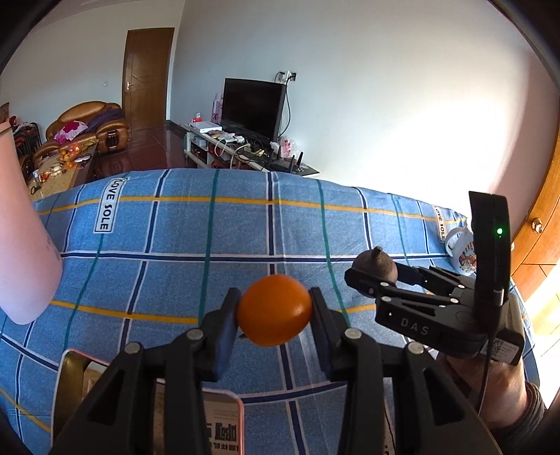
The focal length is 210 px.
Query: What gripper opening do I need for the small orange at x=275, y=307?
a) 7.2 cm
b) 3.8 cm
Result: b) 3.8 cm
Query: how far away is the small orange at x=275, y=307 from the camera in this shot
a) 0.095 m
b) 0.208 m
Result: a) 0.095 m
